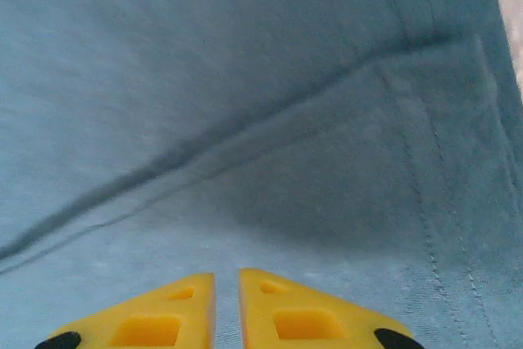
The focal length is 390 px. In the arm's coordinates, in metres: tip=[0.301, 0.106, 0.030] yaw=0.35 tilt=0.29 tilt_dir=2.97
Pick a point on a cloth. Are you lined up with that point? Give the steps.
Cloth: at (155, 95)
Going straight down, the gripper lands at: (244, 244)
Offset right in the picture ≈ -0.024 m
Offset up in the picture ≈ 0.043 m
Picture right, in the arm's axes = (cos(yaw), sin(yaw)) = (cos(0.35), sin(0.35)) = (0.939, 0.343)
Picture up, in the arm's axes = (-sin(yaw), cos(yaw)) = (-0.343, 0.939)
Move = offset right × picture right + offset up × picture up = -0.024 × (0.939, 0.343) + 0.043 × (-0.343, 0.939) = (-0.037, 0.032) m
Goal = tip + move = (0.301, 0.106) + (-0.037, 0.032) = (0.264, 0.138) m
Length of the move = √((-0.037)² + 0.032²) = 0.049 m
Lined up (within 0.02 m)? 0.049 ≥ 0.02, so no
